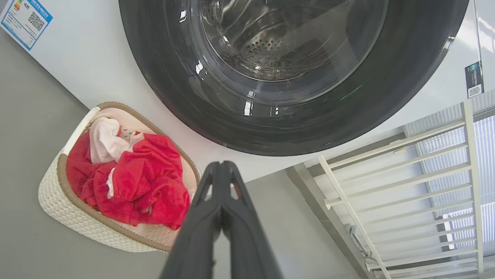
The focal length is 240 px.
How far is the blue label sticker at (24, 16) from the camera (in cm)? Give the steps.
Actual size ≈ 8.5 cm
Edge pixels: (10, 6), (44, 30)
Size in pixels = √((44 - 10)² + (30 - 6)²) = 42 px
Depth = focal length × actual size / size in pixels = 240 × 8.5 / 42 = 48.6 cm
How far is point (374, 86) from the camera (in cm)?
39.8
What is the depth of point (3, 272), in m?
0.33
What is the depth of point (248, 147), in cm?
49.3
